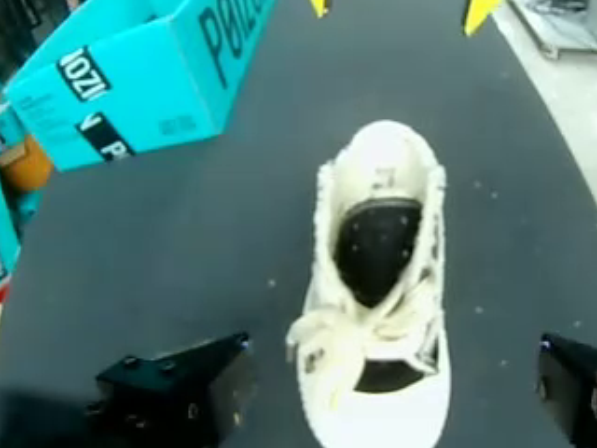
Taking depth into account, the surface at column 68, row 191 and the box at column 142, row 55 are 22.3 centimeters apart.
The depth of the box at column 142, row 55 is 35.0 centimeters.
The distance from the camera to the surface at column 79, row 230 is 41.3 centimeters.
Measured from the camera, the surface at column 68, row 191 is 46.1 centimeters away.
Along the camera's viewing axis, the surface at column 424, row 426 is 20.3 centimeters out.
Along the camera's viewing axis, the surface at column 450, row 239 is 30.4 centimeters out.
